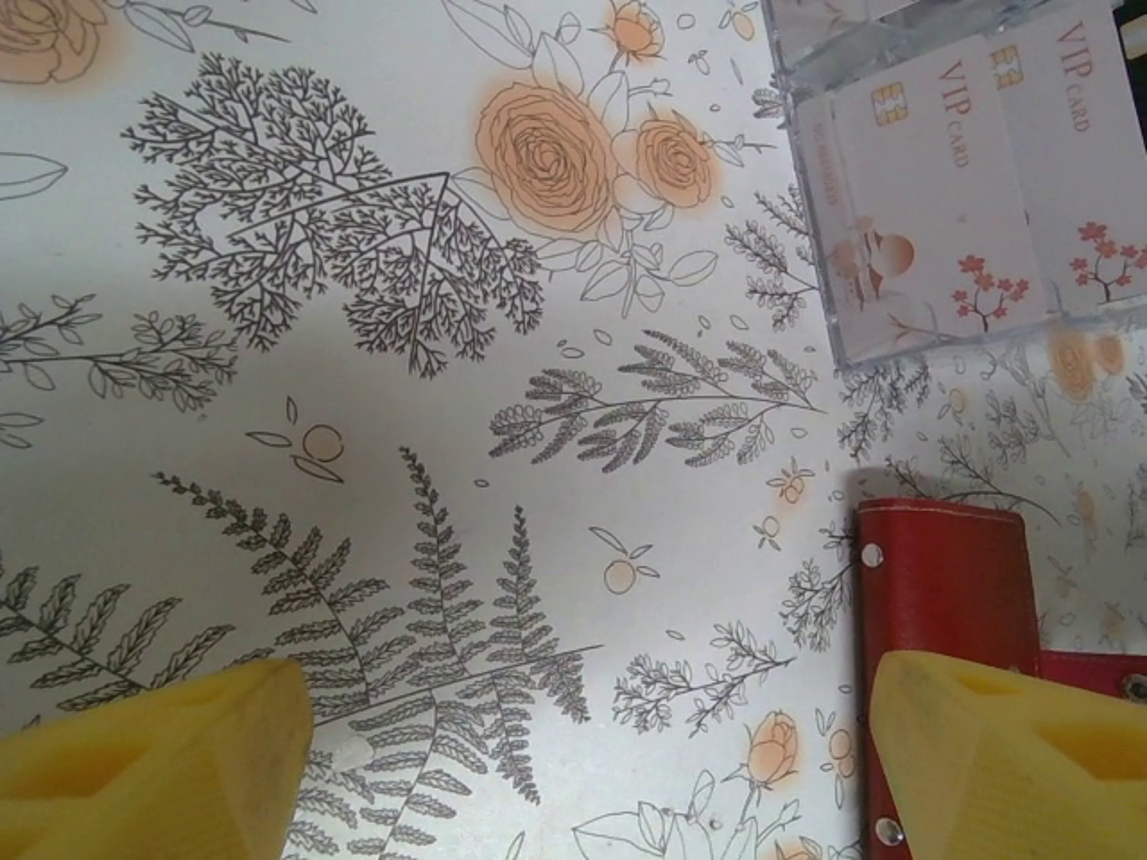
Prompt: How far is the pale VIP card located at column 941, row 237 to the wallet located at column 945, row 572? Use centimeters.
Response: Roughly 9.8 centimeters

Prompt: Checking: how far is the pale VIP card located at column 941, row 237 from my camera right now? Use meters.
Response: Roughly 0.205 meters

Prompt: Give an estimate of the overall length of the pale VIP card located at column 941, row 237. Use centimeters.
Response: Roughly 8.5 centimeters

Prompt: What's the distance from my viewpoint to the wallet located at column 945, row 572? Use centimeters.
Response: Roughly 19.7 centimeters

